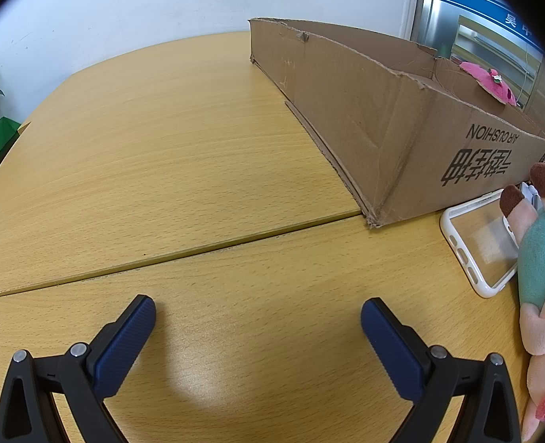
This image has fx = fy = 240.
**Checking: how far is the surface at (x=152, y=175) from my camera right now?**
6 inches

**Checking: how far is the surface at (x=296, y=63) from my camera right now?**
7 inches

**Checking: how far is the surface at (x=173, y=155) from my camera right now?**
7 inches

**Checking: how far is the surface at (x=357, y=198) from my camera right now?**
6 inches

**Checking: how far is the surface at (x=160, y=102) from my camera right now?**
9 inches

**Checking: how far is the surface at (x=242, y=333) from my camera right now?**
4 inches

